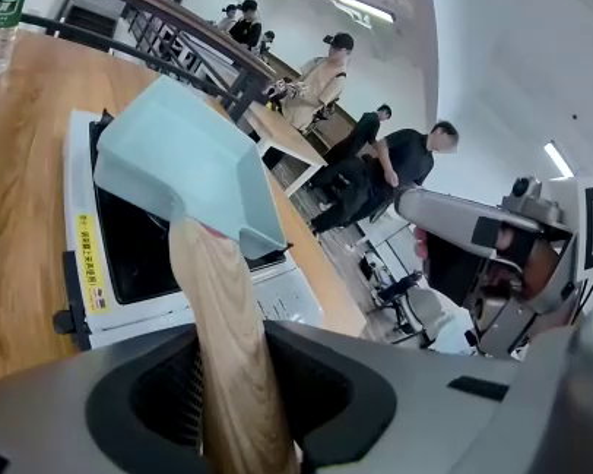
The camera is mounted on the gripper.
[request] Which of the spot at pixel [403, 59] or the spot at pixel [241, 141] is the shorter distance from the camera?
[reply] The spot at pixel [241, 141]
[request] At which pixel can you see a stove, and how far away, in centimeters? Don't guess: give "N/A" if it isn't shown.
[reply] [113, 274], 11.8 cm
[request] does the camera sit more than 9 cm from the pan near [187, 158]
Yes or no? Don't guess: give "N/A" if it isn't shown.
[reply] Yes
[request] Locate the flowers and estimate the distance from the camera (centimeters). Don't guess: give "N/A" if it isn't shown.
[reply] N/A
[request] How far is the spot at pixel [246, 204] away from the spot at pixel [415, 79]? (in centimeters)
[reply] 488.9 cm
